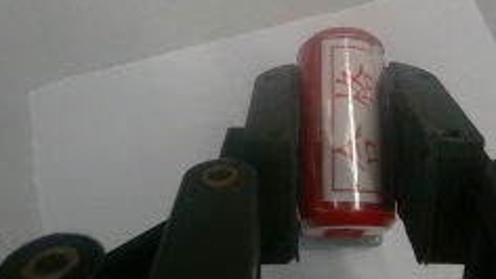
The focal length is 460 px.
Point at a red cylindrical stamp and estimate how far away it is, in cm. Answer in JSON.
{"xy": [347, 206], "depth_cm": 8.5}
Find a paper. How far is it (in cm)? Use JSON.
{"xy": [133, 120], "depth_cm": 14.2}
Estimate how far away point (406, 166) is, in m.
0.084
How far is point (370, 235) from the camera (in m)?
0.092
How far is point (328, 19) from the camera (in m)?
0.158
